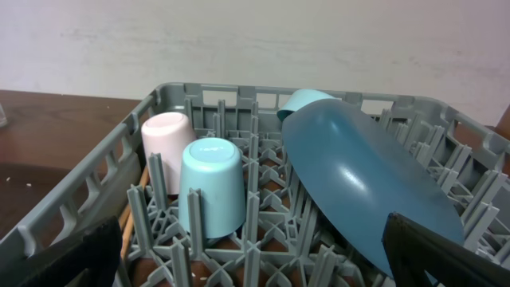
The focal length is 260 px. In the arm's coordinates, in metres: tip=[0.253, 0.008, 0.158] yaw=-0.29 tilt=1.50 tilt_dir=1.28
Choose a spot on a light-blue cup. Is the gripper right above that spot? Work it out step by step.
Light-blue cup: at (211, 170)
Where the gripper would land: below the image
Offset right in the image: about -0.036 m
Offset up in the image: about 0.124 m
Image right, in the arm's axes = (cos(yaw), sin(yaw)) = (cos(-0.29), sin(-0.29)) = (0.958, -0.286)
Image up, in the arm's axes = (-sin(yaw), cos(yaw)) = (0.286, 0.958)
Move = offset right * image right + offset up * image up = -0.036 * (0.958, -0.286) + 0.124 * (0.286, 0.958) = (0.001, 0.129) m
Target = tip + move = (0.253, 0.008) + (0.001, 0.129) = (0.254, 0.137) m
Length of the move = sqrt(0.001^2 + 0.129^2) = 0.129 m
Lined up (within 0.02 m)? 0.129 >= 0.02, so no
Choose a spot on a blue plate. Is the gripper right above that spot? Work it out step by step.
Blue plate: at (365, 180)
Where the gripper would land: below the image
Offset right in the image: about 0.080 m
Offset up in the image: about 0.081 m
Image right, in the arm's axes = (cos(yaw), sin(yaw)) = (cos(-0.29), sin(-0.29)) = (0.958, -0.286)
Image up, in the arm's axes = (-sin(yaw), cos(yaw)) = (0.286, 0.958)
Move = offset right * image right + offset up * image up = 0.080 * (0.958, -0.286) + 0.081 * (0.286, 0.958) = (0.100, 0.055) m
Target = tip + move = (0.253, 0.008) + (0.100, 0.055) = (0.353, 0.063) m
Length of the move = sqrt(0.100^2 + 0.055^2) = 0.114 m
Lined up (within 0.02 m)? 0.114 >= 0.02, so no
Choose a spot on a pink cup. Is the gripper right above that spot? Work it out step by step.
Pink cup: at (167, 128)
Where the gripper would land: below the image
Offset right in the image: about -0.096 m
Offset up in the image: about 0.198 m
Image right, in the arm's axes = (cos(yaw), sin(yaw)) = (cos(-0.29), sin(-0.29)) = (0.958, -0.286)
Image up, in the arm's axes = (-sin(yaw), cos(yaw)) = (0.286, 0.958)
Move = offset right * image right + offset up * image up = -0.096 * (0.958, -0.286) + 0.198 * (0.286, 0.958) = (-0.035, 0.217) m
Target = tip + move = (0.253, 0.008) + (-0.035, 0.217) = (0.218, 0.225) m
Length of the move = sqrt((-0.035)^2 + 0.217^2) = 0.220 m
Lined up (within 0.02 m)? 0.220 >= 0.02, so no
